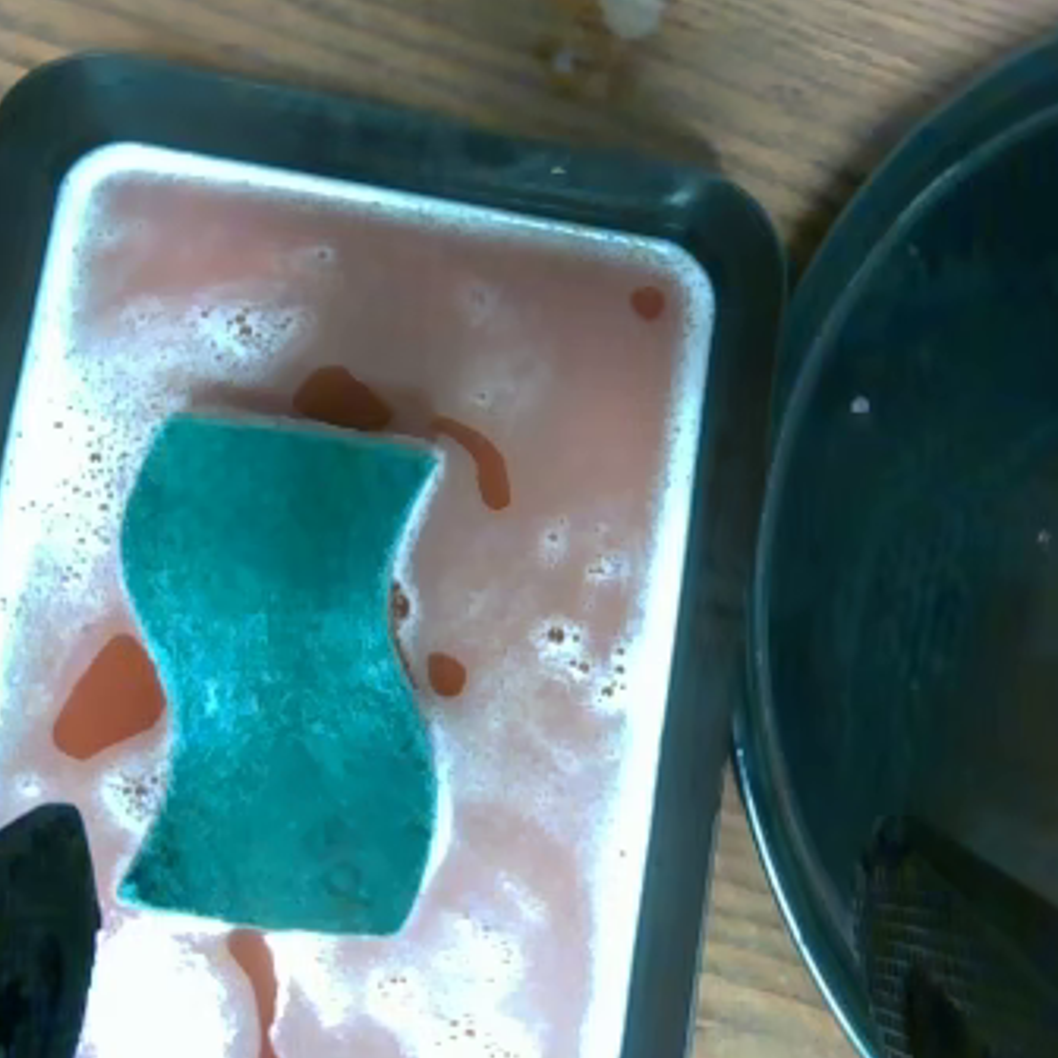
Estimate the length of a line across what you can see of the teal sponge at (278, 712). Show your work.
Physical size ≈ 11.4 cm
Edges: (278, 426), (278, 930)
Apparent size = 930 − 426 = 504 px
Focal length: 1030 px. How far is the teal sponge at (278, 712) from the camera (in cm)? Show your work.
Depth = focal length × physical size ÷ apparent size = 1030 × 11.4 ÷ 504 = 23.3 cm
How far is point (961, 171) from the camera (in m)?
0.288
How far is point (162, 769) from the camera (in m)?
0.250
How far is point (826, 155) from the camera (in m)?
0.292
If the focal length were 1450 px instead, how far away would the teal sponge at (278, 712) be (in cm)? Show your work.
Depth = focal length × physical size ÷ apparent size = 1450 × 11.4 ÷ 504 = 32.8 cm
